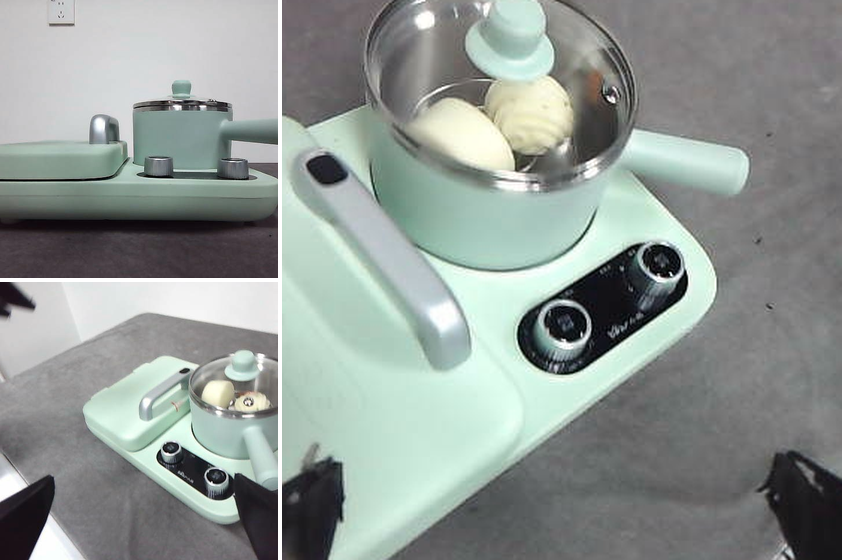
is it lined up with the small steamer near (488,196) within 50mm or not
yes
